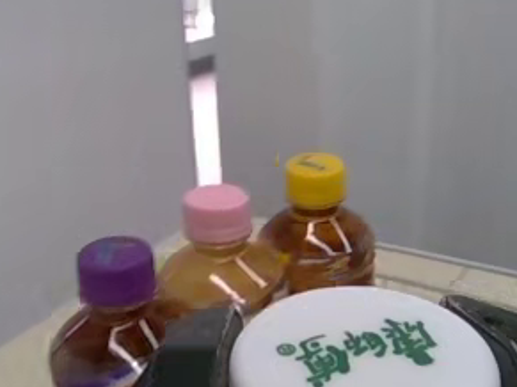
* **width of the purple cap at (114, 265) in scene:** 2.9 cm
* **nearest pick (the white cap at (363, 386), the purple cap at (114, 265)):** the white cap
